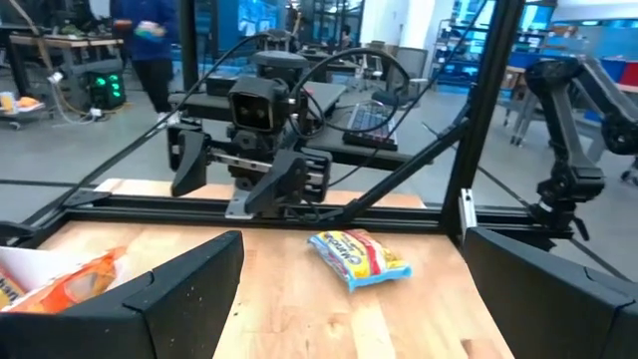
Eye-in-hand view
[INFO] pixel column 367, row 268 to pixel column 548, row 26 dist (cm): 573
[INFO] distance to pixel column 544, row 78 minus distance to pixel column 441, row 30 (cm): -412
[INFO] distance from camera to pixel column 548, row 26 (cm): 460
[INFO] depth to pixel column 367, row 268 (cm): 48
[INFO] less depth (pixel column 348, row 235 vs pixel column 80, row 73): pixel column 348, row 235
